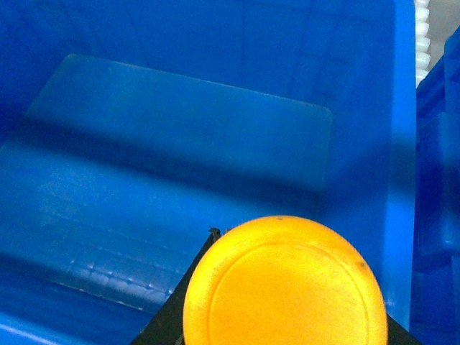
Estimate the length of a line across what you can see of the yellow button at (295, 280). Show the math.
Actual size: about 4.0 cm
Endpoints: (190, 280), (376, 280)
Size in pixels = 376 - 190 = 186 px
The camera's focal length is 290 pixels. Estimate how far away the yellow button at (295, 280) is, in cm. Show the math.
Distance from the camera = focal length * actual size / size in pixels = 290 * 4.0 / 186 = 6.2 cm
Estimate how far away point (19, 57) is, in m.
0.356
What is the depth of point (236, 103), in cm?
38.6
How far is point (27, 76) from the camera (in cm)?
37.2
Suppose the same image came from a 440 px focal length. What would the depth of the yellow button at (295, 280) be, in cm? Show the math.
Distance from the camera = focal length * actual size / size in pixels = 440 * 4.0 / 186 = 9.5 cm
